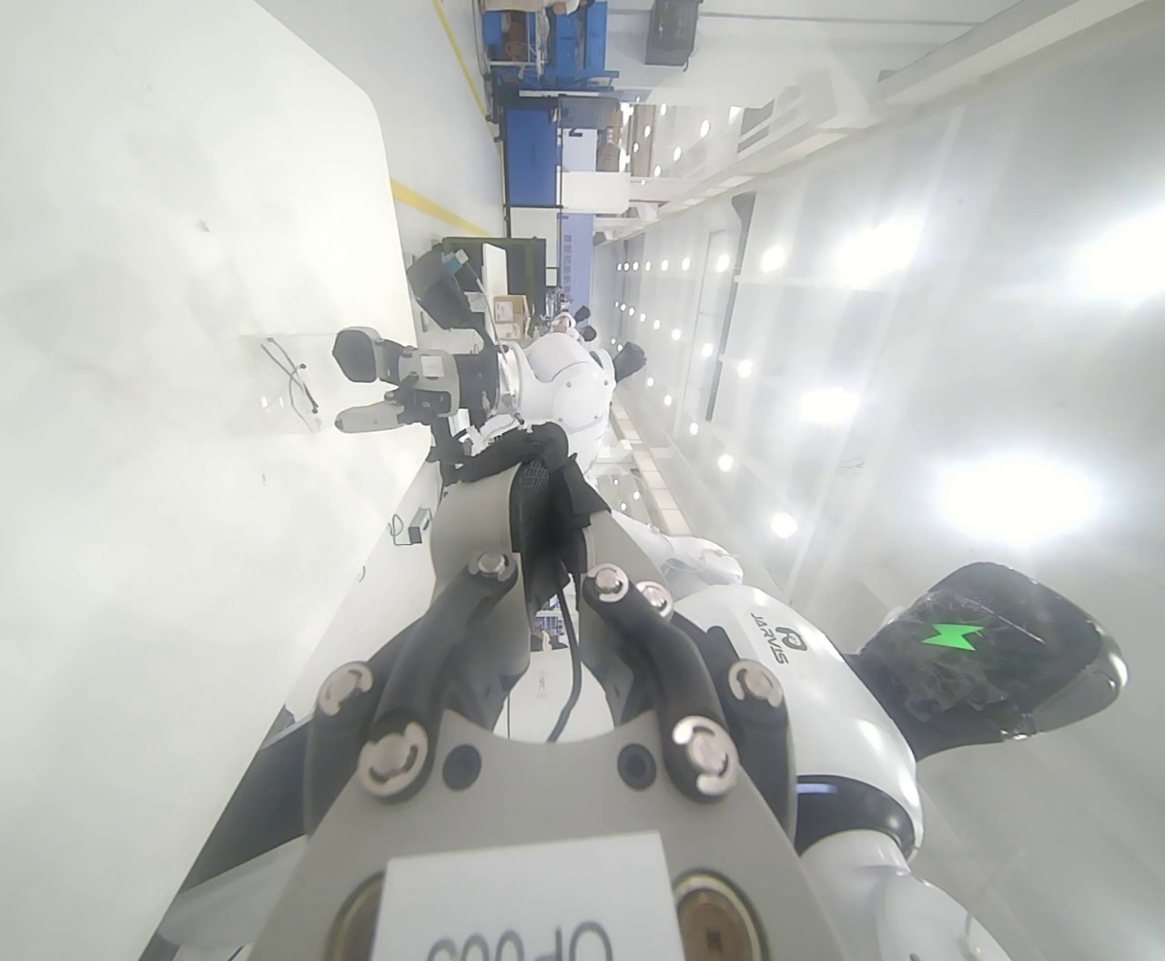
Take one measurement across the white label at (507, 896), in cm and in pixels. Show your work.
Physical size ≈ 3.5 cm
Edge pixels: (382, 896), (672, 896)
Size in the image = 672 - 382 = 290 px
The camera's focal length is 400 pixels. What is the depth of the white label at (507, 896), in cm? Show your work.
Depth = focal length × physical size / size in the image = 400 × 3.5 / 290 = 4.8 cm
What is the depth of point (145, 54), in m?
0.27
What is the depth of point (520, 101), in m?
5.07
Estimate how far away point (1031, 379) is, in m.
3.48
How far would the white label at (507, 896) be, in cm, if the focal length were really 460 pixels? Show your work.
Depth = focal length × physical size / size in the image = 460 × 3.5 / 290 = 5.6 cm
